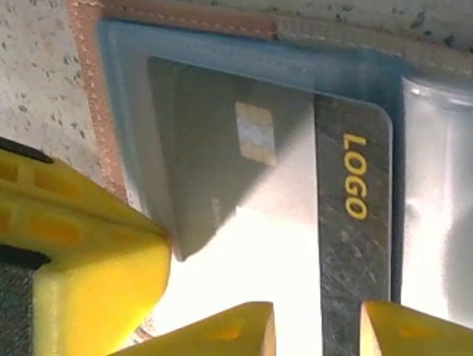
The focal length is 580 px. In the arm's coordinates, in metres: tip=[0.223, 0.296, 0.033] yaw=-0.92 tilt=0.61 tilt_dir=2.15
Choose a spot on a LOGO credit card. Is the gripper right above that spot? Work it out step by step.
LOGO credit card: pixel (279, 184)
Spot straight below the gripper: (368, 275)
Offset right in the picture: about -0.019 m
Offset up in the picture: about 0.013 m
Picture right, in the arm's axes = (cos(yaw), sin(yaw)) = (cos(-0.92), sin(-0.92)) = (0.606, -0.796)
Picture up, in the arm's axes = (-sin(yaw), cos(yaw)) = (0.796, 0.606)
Move = offset right * picture right + offset up * picture up = -0.019 * (0.606, -0.796) + 0.013 * (0.796, 0.606) = (-0.001, 0.023) m
Target = tip + move = (0.223, 0.296) + (-0.001, 0.023) = (0.222, 0.319) m
Distance to move = sqrt((-0.001)^2 + 0.023^2) = 0.023 m
Lined up (within 0.02 m)? 0.023 >= 0.02, so no
